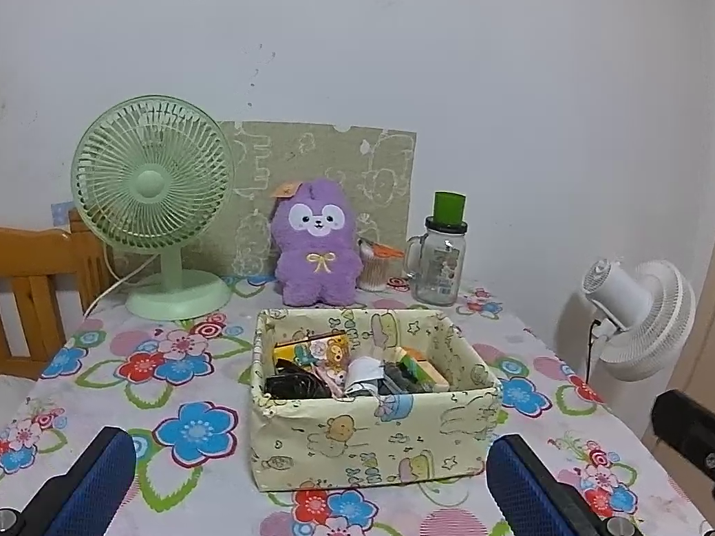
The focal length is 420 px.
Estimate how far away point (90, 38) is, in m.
0.566
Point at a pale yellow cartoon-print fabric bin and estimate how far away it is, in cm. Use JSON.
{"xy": [351, 442], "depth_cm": 30.2}
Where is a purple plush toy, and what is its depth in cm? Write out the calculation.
Pixel: (313, 225)
Edge pixels: (279, 247), (355, 240)
Apparent size = sqrt((355 - 279)^2 + (247 - 240)^2) = 76 px
Real size: about 12.5 cm
Distance = focal length * real size / apparent size = 420 * 12.5 / 76 = 69.1 cm
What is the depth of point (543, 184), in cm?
77.5
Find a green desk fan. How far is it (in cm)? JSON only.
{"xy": [153, 163], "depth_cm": 48.0}
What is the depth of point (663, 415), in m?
0.113
